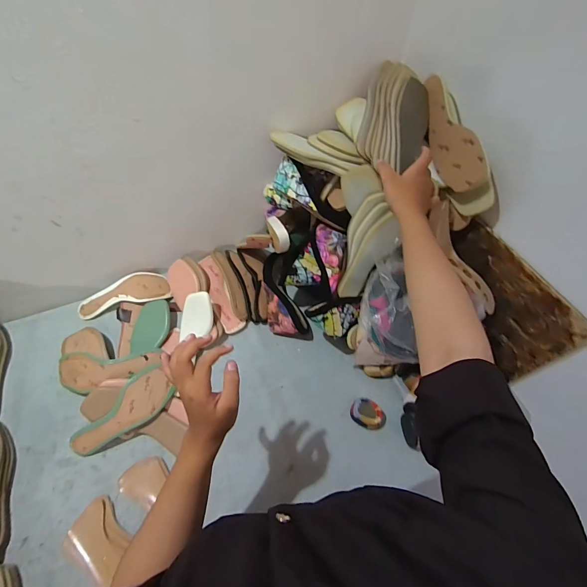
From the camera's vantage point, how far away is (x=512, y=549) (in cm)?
20.9

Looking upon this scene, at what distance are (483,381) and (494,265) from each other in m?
0.391

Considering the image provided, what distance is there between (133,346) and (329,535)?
0.615m

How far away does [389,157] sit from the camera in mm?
549

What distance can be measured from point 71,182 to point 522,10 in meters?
0.791

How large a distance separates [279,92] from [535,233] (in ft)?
1.801

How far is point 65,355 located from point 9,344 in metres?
0.180

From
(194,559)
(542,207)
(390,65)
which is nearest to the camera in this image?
(194,559)

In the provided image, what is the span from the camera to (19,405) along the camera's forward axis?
676mm

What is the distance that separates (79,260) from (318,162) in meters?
0.595

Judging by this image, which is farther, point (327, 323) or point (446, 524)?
point (327, 323)

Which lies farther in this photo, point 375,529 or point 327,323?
point 327,323

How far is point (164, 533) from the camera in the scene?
364 millimetres

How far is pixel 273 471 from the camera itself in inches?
23.90

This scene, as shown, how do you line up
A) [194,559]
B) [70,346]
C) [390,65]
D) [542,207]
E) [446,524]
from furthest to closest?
[70,346] → [390,65] → [542,207] → [194,559] → [446,524]

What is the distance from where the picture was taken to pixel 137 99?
55.1cm

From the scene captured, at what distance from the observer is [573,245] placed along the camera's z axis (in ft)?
1.667

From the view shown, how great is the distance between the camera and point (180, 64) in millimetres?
540

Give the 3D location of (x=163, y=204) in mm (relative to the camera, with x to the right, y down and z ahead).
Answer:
(-280, -193, 692)

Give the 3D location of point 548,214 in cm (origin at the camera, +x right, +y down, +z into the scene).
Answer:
(43.6, -13.5, 54.9)

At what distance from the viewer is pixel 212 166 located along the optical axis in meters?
0.702

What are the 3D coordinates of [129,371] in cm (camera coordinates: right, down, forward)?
(-35.1, 16.8, 68.5)
